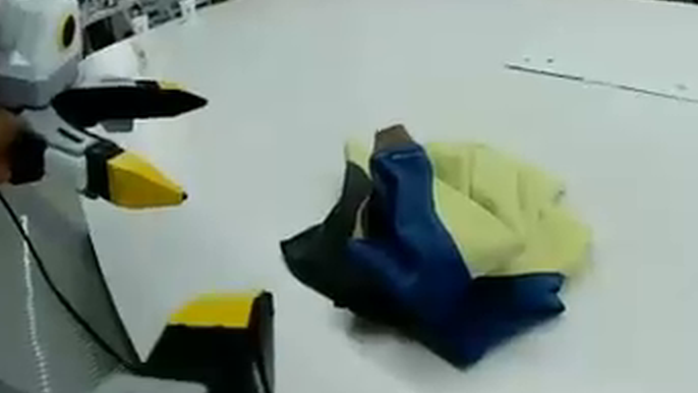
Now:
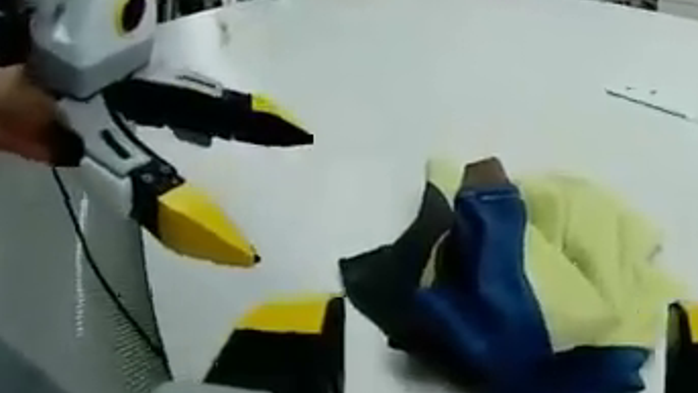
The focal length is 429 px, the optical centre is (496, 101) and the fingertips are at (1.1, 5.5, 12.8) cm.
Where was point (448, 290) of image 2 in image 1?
[372, 239]
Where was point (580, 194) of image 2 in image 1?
[482, 154]
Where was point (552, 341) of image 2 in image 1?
[469, 269]
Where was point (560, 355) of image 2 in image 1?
[479, 280]
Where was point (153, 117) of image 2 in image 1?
[87, 120]
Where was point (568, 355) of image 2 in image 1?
[487, 280]
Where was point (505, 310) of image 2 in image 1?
[422, 247]
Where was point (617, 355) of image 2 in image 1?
[534, 281]
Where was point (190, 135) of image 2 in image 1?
[117, 125]
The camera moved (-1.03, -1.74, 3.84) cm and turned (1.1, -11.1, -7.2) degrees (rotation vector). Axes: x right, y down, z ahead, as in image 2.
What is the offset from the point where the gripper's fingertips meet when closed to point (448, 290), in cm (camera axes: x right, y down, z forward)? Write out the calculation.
Same point in image 1: (372, 239)
Lens distortion: too large to triangulate
Estimated depth ≈ 19.1 cm
Right of the camera ≈ -2.3 cm
Down from the camera ≈ 9.0 cm
From the fingertips = (right, down, depth) − fingertips = (-2.3, 9.0, 19.1) − (1.1, 5.5, 12.8) = (-3.4, 3.5, 6.3) cm
If I closed now, would that point be between the fingertips? no
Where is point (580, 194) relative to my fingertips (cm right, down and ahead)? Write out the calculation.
Same point in image 1: (482, 154)
Lens distortion: too large to triangulate
Estimated depth ≈ 28.0 cm
Right of the camera ≈ 5.7 cm
Down from the camera ≈ 6.2 cm
From the fingertips = (right, down, depth) − fingertips = (5.7, 6.2, 28.0) − (1.1, 5.5, 12.8) = (4.6, 0.7, 15.2) cm
If I closed now, would that point be between the fingertips? no
